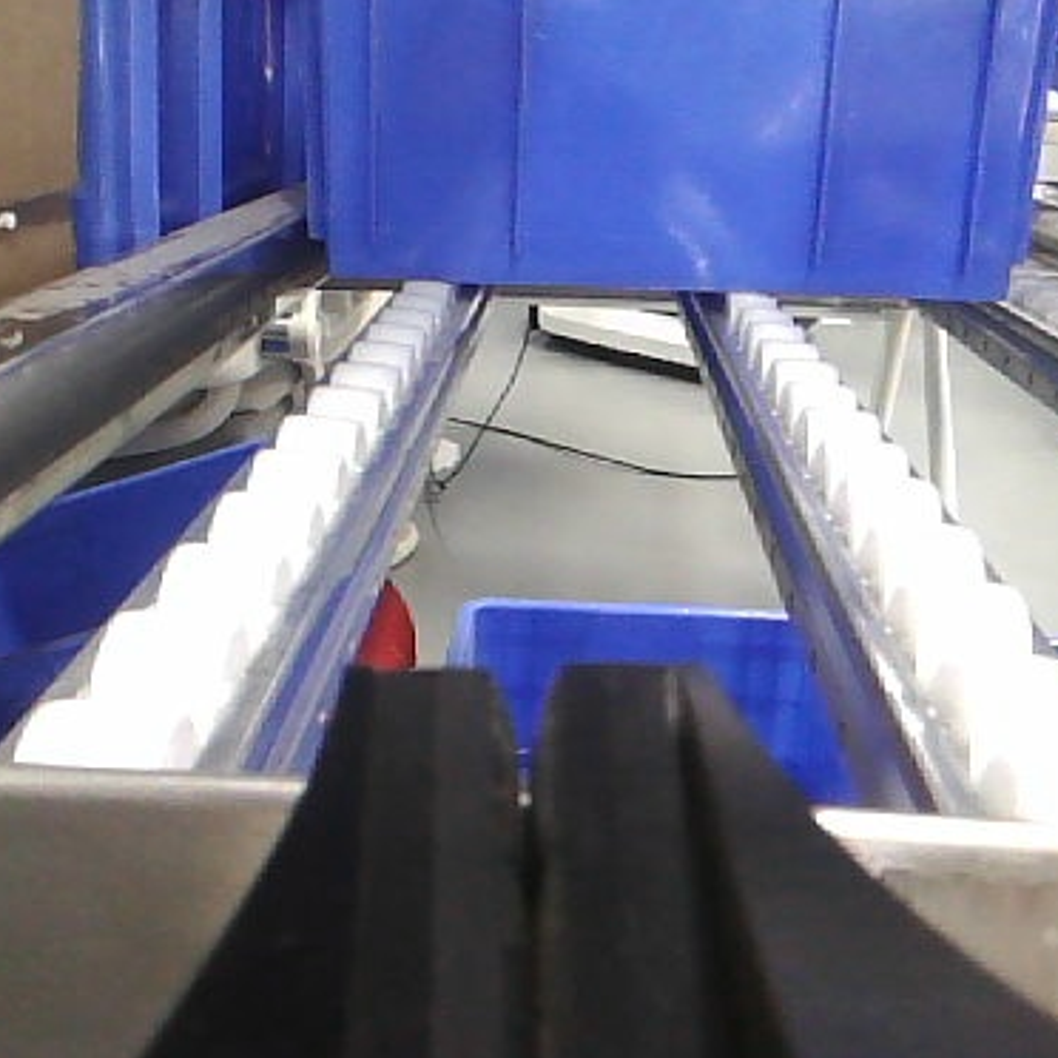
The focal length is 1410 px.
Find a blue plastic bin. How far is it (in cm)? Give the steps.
Location: (777, 92)
Edges: (309, 79), (1042, 99)
Size in the image = sqrt((1042 - 309)^2 + (99 - 79)^2) = 733 px
Physical size: about 32.8 cm
Depth = focal length * physical size / size in the image = 1410 * 32.8 / 733 = 63.1 cm
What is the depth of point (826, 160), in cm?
63.6
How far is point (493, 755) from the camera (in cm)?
9.7
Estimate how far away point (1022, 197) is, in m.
0.645
